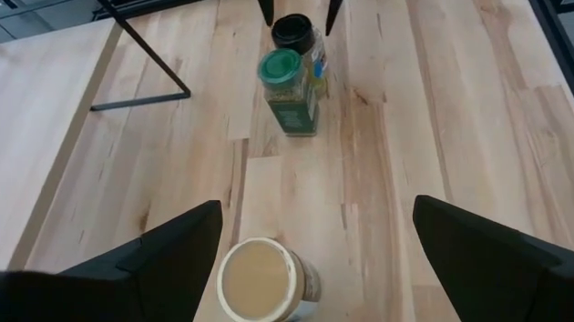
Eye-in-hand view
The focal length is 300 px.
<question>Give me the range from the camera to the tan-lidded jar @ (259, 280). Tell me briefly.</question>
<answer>It's about 7.9 inches away.</answer>
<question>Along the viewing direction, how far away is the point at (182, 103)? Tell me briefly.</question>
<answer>18.0 inches from the camera.</answer>
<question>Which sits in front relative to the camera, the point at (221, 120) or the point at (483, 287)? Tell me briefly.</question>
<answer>The point at (483, 287).</answer>
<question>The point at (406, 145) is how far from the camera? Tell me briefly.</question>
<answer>13.0 inches.</answer>
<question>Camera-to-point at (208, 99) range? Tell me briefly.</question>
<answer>The depth is 17.5 inches.</answer>
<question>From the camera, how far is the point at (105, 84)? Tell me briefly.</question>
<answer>21.0 inches from the camera.</answer>
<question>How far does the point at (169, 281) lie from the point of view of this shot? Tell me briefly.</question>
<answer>It's roughly 2.8 inches from the lens.</answer>
